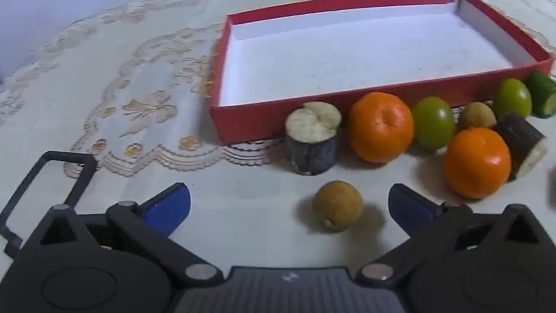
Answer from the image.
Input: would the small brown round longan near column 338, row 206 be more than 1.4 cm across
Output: Yes
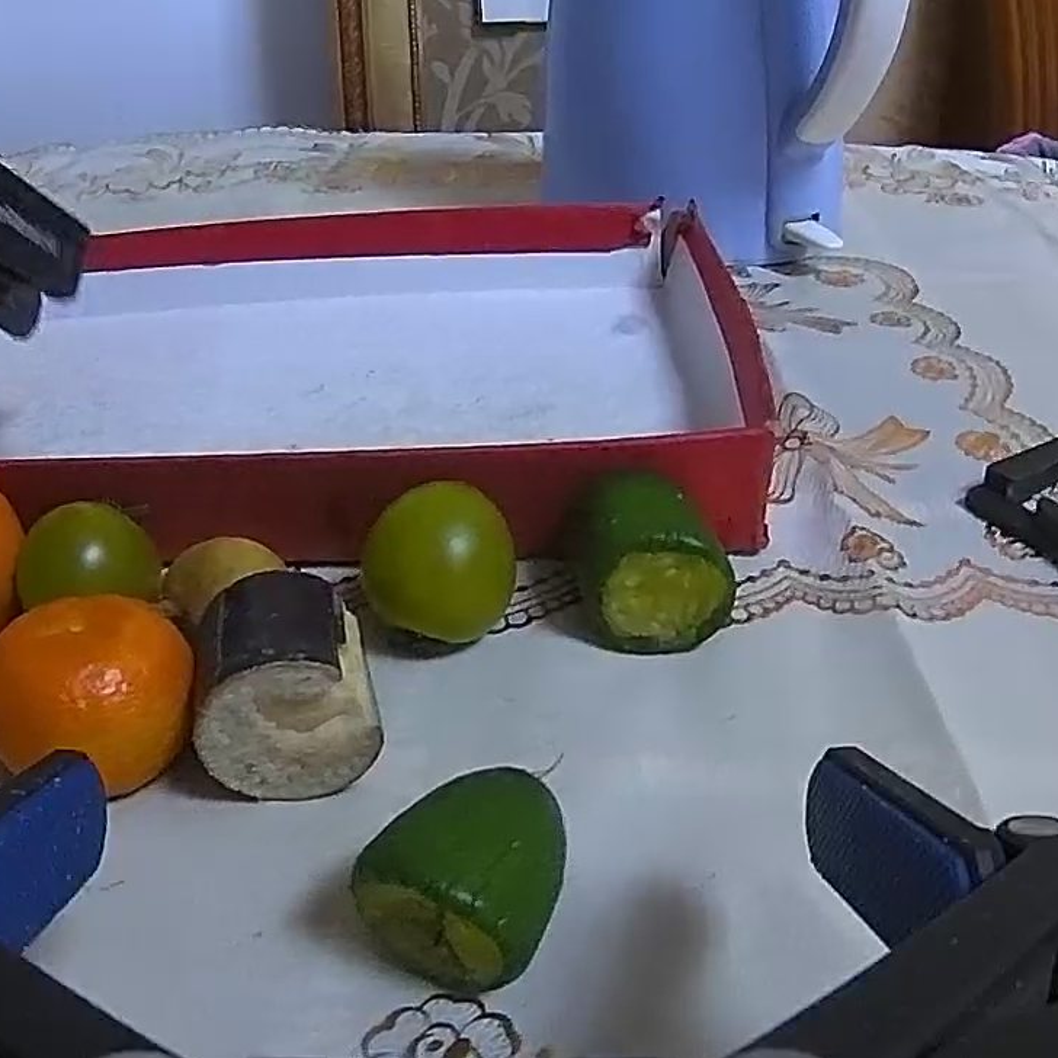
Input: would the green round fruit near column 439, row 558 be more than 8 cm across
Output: No
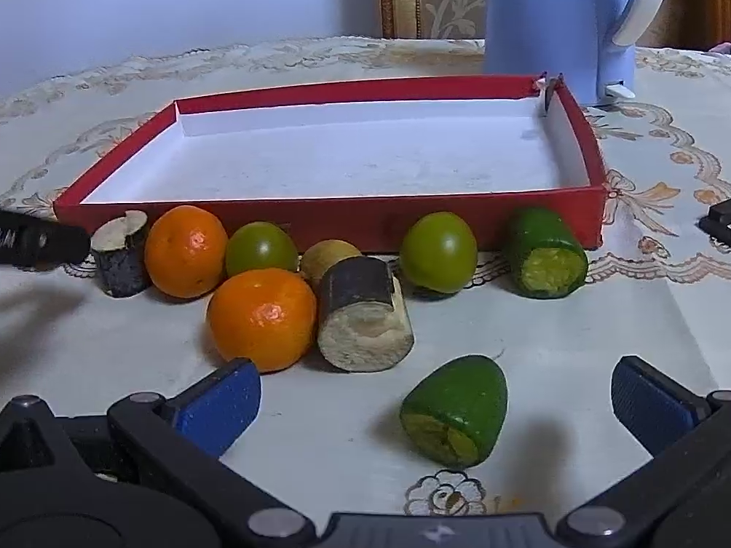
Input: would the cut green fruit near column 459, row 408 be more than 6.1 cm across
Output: No
